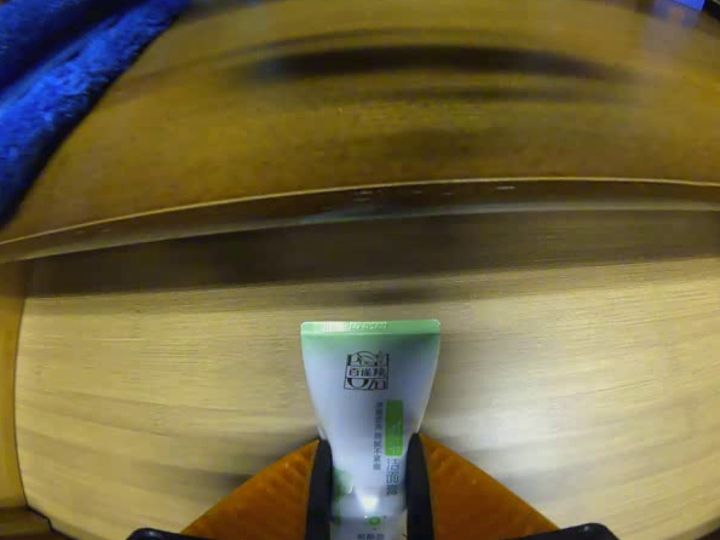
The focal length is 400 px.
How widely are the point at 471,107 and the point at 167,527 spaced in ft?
0.774

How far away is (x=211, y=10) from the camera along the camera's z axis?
125 millimetres

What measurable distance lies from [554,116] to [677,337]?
164 mm

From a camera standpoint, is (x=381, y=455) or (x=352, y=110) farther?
(x=381, y=455)

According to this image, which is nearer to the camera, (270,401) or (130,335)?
(270,401)

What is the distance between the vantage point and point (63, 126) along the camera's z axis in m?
0.089

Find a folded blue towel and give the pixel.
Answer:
(0, 104)

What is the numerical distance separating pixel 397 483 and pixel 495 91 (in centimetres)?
14.0

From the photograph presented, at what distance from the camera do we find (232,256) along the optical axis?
0.675ft

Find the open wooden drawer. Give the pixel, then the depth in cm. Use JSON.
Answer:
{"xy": [144, 407], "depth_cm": 17.3}

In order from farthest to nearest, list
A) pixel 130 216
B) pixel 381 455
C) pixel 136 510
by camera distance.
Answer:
pixel 136 510 > pixel 381 455 > pixel 130 216

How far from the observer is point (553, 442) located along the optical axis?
143 mm

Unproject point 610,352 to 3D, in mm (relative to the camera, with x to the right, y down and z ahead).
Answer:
(118, 44, 157)

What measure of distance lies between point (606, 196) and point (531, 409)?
0.124 m

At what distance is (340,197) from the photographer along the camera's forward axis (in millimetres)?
71

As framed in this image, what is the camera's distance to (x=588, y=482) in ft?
0.432

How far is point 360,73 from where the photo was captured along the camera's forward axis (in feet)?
0.280

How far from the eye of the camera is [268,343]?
181mm

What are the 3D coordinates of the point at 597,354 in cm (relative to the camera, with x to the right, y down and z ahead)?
(11.0, 4.4, 15.7)
